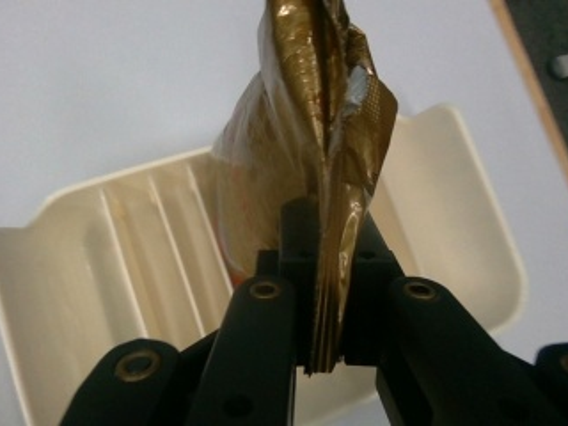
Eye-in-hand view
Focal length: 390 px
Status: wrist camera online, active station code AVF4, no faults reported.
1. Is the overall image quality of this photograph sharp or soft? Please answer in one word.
Soft
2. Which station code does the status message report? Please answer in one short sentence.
The reported station code is AVF4.
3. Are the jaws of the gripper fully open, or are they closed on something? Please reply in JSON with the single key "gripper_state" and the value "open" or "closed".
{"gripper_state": "closed"}
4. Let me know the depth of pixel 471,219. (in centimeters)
21.9 cm
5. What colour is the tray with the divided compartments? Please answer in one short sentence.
The tray is cream-coloured.
